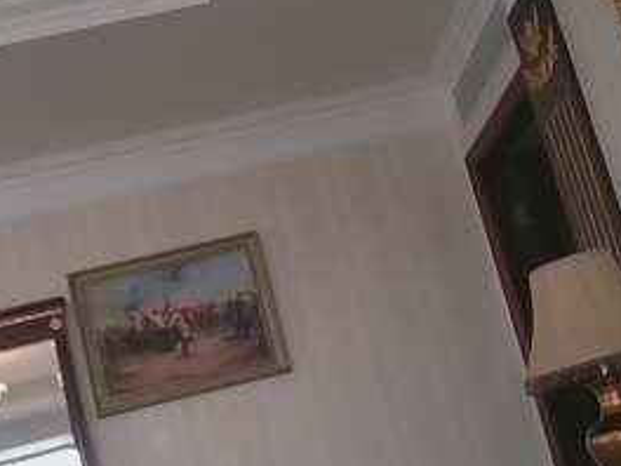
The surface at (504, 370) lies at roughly 360.5 centimeters from the camera.
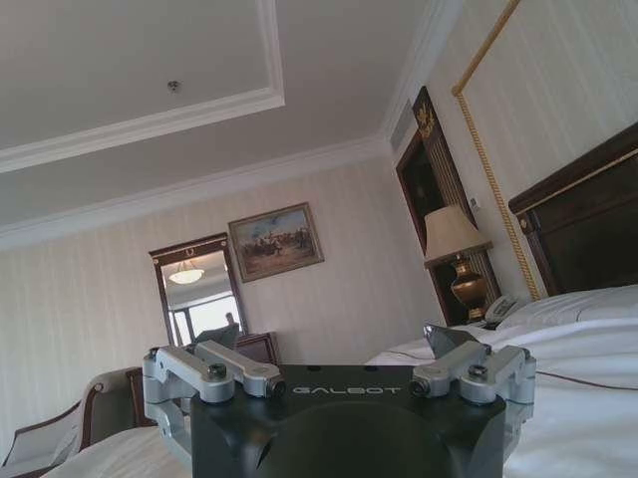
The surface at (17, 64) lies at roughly 203.9 centimeters from the camera.
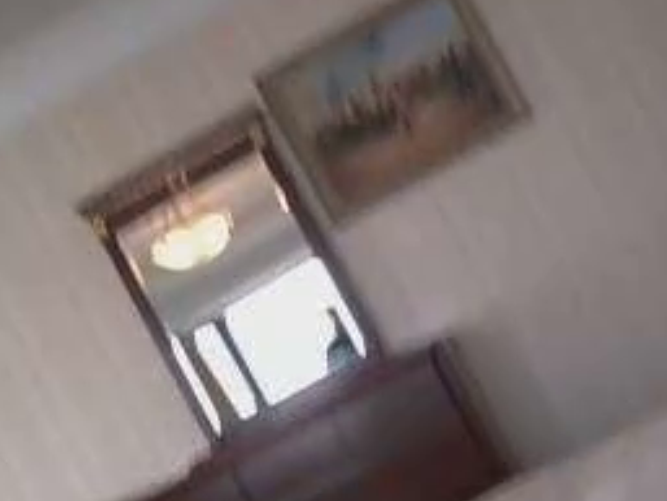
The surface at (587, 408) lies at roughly 330.0 centimeters from the camera.
